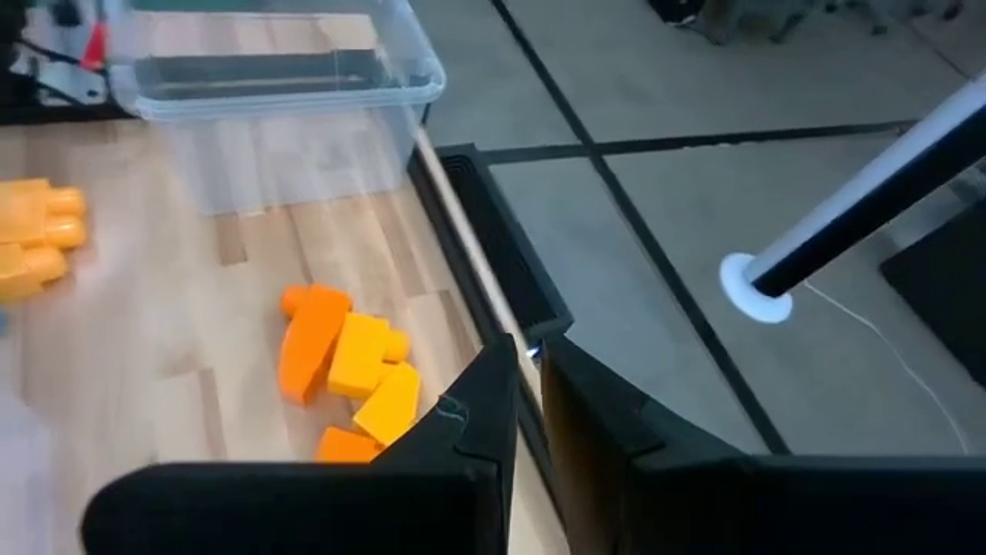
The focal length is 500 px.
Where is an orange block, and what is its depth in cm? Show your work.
Pixel: (324, 307)
Opposite edges: (289, 397), (329, 289)
Span in the image = √((329 − 289)² + (397 − 289)²) = 115 px
Real span ≈ 9.6 cm
Distance = focal length × real span / span in the image = 500 × 9.6 / 115 = 41.7 cm
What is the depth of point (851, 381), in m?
1.73
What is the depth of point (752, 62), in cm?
288.6
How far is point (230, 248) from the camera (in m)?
0.47
